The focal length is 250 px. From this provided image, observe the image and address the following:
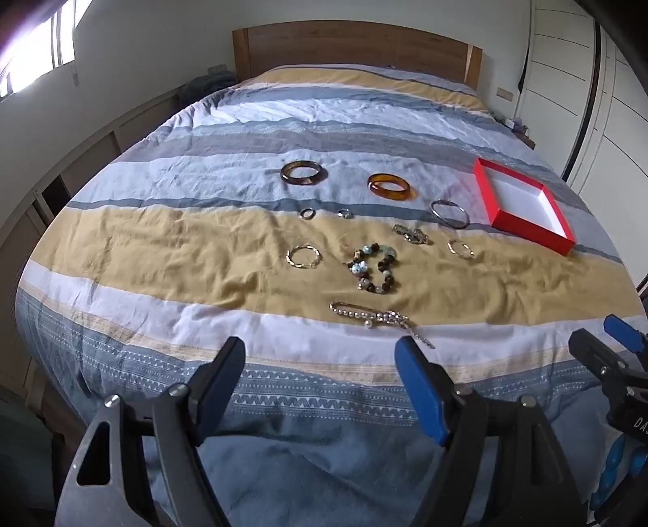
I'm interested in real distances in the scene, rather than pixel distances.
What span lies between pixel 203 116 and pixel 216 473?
2.896ft

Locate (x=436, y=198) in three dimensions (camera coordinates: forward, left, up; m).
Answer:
(0.374, -0.195, 0.125)

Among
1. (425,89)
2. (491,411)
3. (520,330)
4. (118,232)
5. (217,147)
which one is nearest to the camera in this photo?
(491,411)

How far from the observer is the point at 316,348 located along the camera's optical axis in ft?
0.755

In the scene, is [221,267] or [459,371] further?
[221,267]

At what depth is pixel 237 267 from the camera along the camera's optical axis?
286 millimetres

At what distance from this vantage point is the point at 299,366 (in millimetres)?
223

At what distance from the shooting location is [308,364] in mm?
223

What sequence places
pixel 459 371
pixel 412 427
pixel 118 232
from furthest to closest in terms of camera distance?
pixel 118 232 > pixel 459 371 > pixel 412 427

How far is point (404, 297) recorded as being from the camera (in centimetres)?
26.0

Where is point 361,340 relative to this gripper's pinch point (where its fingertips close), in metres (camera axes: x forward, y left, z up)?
(0.103, -0.040, -0.031)

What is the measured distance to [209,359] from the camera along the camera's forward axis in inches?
8.63

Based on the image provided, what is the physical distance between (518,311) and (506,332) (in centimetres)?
5.4

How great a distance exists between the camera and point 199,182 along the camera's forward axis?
386 millimetres

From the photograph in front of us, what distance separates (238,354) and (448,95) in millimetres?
1397

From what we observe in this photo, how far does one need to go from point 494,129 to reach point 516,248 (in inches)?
31.50

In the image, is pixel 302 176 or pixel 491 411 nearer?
pixel 491 411

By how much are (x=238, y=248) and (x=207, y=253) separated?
4.2 cm

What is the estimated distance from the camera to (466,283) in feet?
0.885

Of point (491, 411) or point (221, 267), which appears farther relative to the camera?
point (221, 267)

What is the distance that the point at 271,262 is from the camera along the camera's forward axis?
0.943 ft

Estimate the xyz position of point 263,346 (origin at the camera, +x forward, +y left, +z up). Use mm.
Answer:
(234, 56, -72)

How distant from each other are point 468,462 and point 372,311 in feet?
0.688

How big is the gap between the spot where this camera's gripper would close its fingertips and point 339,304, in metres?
0.125

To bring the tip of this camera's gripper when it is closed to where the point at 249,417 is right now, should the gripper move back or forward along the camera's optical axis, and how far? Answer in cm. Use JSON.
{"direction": "forward", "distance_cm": 4.8}

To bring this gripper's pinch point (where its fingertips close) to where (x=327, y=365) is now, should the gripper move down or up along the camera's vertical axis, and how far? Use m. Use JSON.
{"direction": "down", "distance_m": 0.051}

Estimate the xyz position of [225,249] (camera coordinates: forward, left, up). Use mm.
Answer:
(301, 121, 30)
